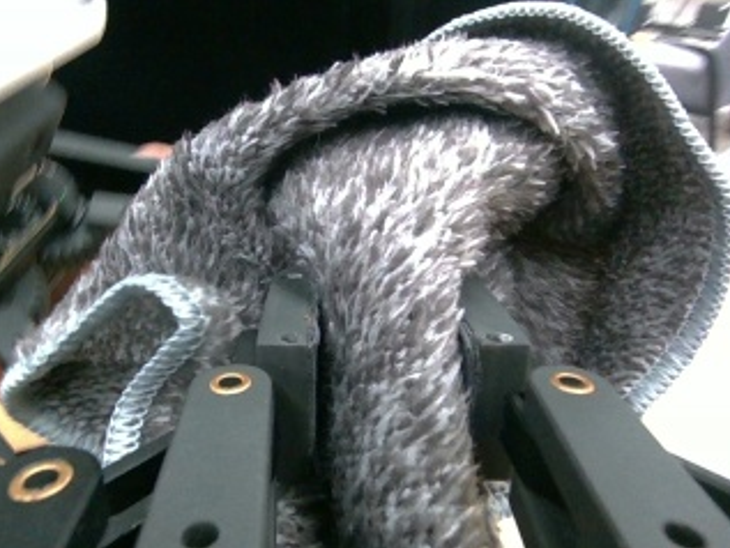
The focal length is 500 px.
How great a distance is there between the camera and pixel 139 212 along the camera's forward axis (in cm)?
8.8

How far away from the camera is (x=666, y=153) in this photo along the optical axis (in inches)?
3.94

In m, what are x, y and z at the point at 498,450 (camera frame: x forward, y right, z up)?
(0.078, 0.020, -0.027)

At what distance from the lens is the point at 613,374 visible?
0.365ft

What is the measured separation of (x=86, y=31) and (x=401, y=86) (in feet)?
0.247

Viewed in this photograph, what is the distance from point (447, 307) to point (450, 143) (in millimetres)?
29

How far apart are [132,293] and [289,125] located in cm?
4.1

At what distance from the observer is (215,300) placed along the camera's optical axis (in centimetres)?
9.0

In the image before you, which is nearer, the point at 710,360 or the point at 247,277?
the point at 247,277

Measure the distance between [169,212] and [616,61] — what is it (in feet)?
0.284

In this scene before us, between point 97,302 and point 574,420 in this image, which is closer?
point 574,420

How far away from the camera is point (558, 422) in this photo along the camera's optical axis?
0.063m

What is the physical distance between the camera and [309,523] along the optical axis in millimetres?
78

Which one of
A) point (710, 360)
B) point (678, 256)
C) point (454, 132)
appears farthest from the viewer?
point (710, 360)

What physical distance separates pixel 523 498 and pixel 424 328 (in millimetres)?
26

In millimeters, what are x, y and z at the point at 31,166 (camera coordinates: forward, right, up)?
(121, -85, 27)

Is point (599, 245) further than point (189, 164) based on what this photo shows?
Yes

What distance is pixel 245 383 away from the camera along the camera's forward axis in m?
0.068

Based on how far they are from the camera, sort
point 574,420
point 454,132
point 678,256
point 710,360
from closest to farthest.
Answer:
point 574,420
point 454,132
point 678,256
point 710,360

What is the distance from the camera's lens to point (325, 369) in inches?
3.17

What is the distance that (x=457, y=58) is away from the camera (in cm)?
8.6

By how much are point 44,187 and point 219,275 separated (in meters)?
0.077

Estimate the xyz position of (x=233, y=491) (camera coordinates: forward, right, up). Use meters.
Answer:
(0.051, -0.014, -0.023)
